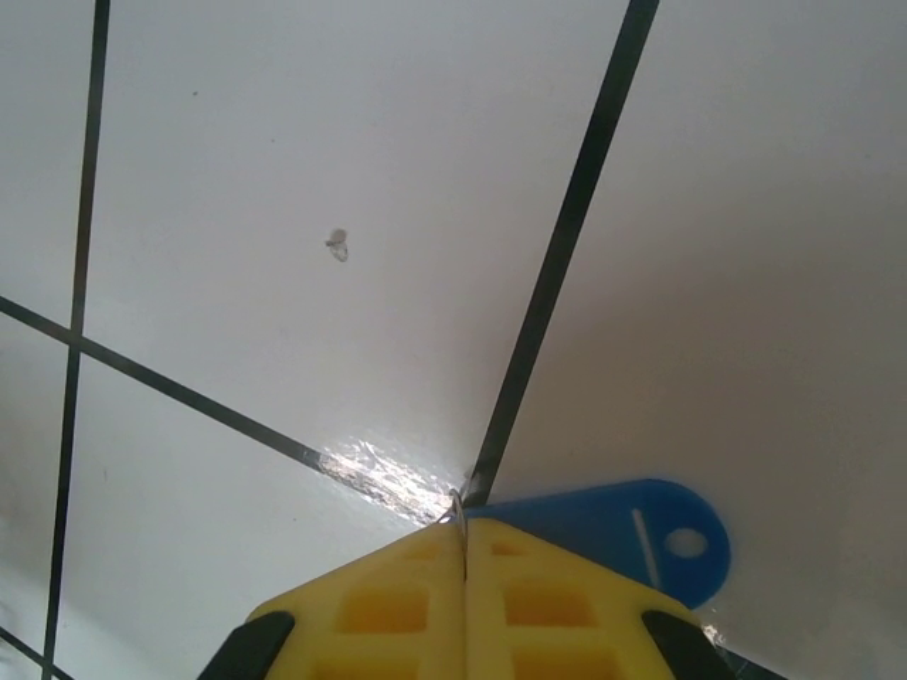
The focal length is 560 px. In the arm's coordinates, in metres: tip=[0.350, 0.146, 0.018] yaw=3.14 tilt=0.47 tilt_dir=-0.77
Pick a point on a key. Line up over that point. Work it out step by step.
Key: at (625, 531)
Spot straight below the gripper: (480, 531)
Error right in the image ≈ 0.025 m
Error up in the image ≈ 0.004 m
Image right, in the arm's axes = (cos(yaw), sin(yaw)) = (cos(3.14), sin(3.14)) = (-1.000, 0.002)
Image up, in the arm's axes = (-sin(yaw), cos(yaw)) = (-0.002, -1.000)
Move = error right · image right + error up · image up = 0.025 · (-1.000, 0.002) + 0.004 · (-0.002, -1.000) = (-0.025, -0.004) m
Target = tip + move = (0.350, 0.146) + (-0.025, -0.004) = (0.325, 0.142) m
Distance to move = √((-0.025)² + (-0.004)²) = 0.025 m
Lined up already (within 0.02 m)? 0.025 ≥ 0.02, so no
